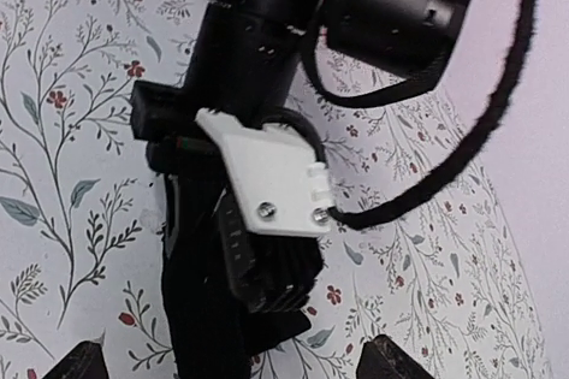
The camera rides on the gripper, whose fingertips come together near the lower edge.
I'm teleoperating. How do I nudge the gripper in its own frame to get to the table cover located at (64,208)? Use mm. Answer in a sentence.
It's 108 mm to the left, 54 mm down and 151 mm forward in the gripper's frame.

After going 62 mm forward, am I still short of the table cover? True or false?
true

